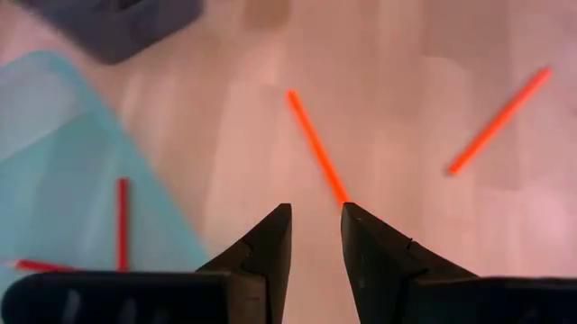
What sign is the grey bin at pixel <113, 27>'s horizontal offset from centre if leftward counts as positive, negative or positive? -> Positive.
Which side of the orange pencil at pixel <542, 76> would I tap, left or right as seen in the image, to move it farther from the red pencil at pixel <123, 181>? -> Left.
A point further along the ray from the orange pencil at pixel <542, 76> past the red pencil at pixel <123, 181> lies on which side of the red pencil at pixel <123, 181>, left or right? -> Left.
